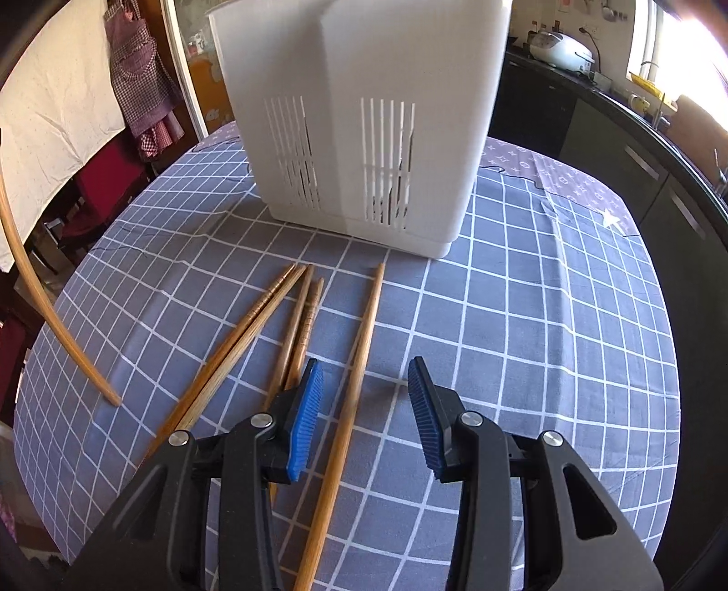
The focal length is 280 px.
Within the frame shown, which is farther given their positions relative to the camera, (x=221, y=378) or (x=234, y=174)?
(x=234, y=174)

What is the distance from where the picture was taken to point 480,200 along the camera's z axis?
0.667ft

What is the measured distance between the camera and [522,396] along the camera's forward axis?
0.120 m

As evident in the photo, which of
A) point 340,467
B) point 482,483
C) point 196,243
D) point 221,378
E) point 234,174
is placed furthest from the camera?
point 234,174

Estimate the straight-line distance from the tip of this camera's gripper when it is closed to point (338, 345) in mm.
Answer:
22

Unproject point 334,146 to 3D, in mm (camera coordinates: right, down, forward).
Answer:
(-14, -76, 124)

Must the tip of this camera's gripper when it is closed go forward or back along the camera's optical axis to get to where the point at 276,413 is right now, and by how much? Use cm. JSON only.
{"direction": "back", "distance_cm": 4.7}

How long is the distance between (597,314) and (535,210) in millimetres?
102

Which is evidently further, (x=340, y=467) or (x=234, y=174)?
(x=234, y=174)

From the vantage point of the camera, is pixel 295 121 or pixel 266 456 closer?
pixel 266 456

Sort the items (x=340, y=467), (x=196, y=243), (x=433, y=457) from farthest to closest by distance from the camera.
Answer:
1. (x=196, y=243)
2. (x=340, y=467)
3. (x=433, y=457)

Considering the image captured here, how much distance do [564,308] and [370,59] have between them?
17.4 cm

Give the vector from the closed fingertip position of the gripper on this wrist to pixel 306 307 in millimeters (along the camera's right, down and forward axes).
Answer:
(-32, -33, 24)

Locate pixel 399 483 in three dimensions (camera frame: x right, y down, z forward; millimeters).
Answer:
(17, 81, 104)

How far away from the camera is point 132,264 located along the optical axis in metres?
0.184

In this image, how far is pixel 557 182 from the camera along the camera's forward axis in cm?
22.8

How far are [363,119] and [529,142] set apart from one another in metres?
1.111

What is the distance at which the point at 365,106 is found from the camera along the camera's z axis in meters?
0.099

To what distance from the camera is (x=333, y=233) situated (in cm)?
18.6

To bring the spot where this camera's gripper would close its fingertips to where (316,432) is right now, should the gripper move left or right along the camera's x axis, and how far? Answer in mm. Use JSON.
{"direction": "left", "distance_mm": 22}

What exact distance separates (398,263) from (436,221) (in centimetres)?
3.8

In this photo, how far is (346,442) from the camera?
4.50 inches

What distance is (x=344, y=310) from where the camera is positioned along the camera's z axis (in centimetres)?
15.3

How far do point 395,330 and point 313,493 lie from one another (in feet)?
0.298

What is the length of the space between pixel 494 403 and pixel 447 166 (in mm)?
115

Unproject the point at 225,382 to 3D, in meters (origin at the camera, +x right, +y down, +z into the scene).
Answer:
(-0.072, 0.043, 0.131)

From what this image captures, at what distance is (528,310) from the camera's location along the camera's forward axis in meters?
0.147
